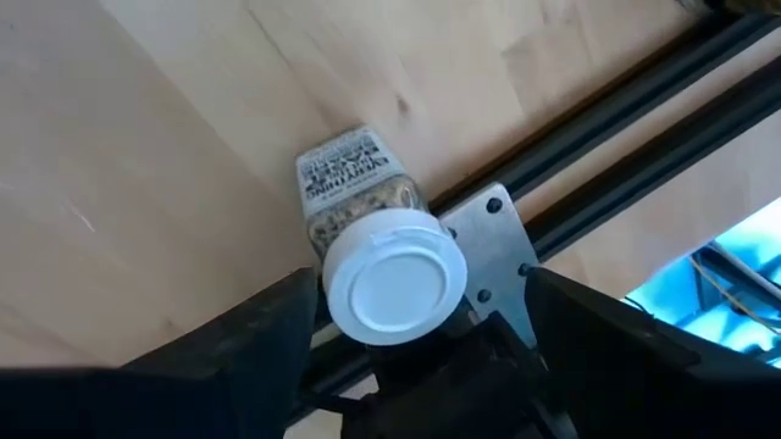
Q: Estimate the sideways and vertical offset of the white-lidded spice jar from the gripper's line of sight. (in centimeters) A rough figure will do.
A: Left 1 cm and up 1 cm
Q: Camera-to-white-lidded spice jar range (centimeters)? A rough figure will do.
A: 11 cm
